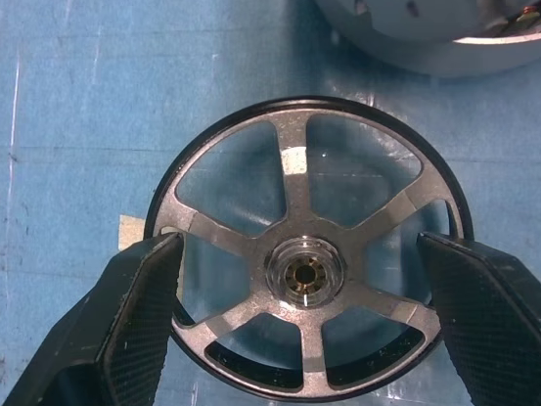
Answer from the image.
Which lies at a shorter distance from the camera: the spoked rotor at column 300, row 244 or pixel column 291, row 18?
The spoked rotor at column 300, row 244
camera distance: pixel column 229, row 183 less than pixel column 122, row 305? Yes or no?
No
Does pixel column 364, row 118 or pixel column 370, row 188 sit farther from the camera?
Pixel column 370, row 188
From this vantage point, how far off is pixel column 315, row 352?
105 mm
